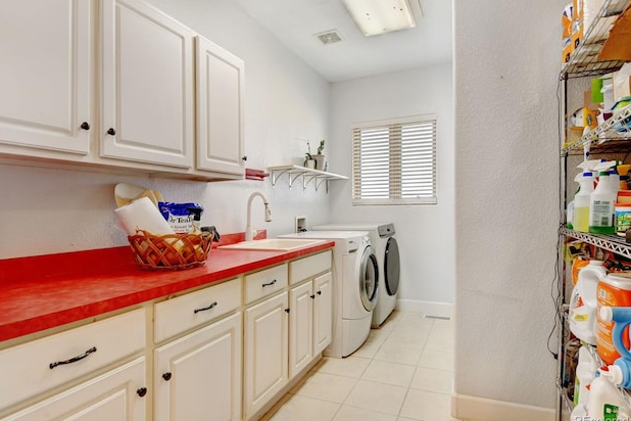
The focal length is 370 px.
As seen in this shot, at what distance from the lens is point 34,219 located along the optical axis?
1.45 meters

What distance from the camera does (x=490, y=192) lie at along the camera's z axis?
194cm

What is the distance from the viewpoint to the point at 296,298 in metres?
2.20

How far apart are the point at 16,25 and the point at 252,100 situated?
1781 mm

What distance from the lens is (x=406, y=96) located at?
12.9 feet

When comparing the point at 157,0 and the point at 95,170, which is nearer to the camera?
the point at 95,170

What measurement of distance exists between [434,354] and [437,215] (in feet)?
4.92

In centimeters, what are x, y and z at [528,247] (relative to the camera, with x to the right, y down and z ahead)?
(108, 19, 187)

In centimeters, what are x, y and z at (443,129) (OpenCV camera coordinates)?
(131, -83, 379)

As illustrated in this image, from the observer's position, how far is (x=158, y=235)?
1486mm

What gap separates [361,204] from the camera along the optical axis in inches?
163

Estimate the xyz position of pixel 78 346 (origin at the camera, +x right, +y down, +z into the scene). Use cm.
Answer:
(-65, 38, 101)

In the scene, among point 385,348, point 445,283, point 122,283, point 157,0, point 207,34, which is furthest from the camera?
point 445,283

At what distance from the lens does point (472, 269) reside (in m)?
1.97

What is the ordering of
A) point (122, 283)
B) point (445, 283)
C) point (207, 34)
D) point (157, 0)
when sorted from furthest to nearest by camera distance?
point (445, 283) > point (207, 34) > point (157, 0) > point (122, 283)

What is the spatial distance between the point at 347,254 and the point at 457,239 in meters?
0.94

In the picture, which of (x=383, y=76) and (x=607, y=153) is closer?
(x=607, y=153)

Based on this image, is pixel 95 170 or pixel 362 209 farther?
pixel 362 209

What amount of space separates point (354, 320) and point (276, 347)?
985mm

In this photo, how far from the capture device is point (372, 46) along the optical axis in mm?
3337

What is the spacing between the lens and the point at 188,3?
7.29 feet

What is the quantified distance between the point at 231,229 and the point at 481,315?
167cm

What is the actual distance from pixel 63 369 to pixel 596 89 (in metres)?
2.03
